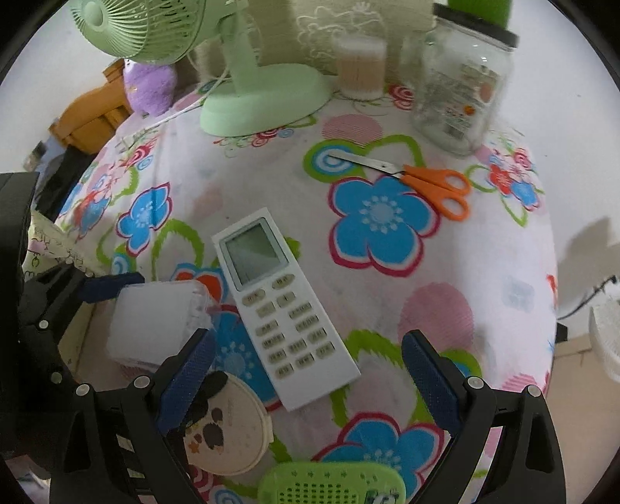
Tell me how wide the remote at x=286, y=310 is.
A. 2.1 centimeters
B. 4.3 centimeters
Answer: B
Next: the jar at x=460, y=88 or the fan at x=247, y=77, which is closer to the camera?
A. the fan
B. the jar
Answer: B
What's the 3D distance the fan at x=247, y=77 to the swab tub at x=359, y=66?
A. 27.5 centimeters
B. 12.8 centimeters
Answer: B
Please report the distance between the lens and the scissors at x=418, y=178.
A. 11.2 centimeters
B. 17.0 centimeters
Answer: B
